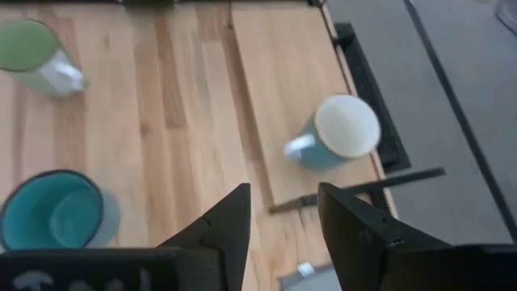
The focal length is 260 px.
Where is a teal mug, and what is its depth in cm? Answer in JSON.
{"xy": [340, 136], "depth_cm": 35.6}
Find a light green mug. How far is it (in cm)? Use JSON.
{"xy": [36, 63], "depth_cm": 36.4}
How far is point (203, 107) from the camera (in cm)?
49.8
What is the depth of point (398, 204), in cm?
146.0
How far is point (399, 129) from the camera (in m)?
1.61
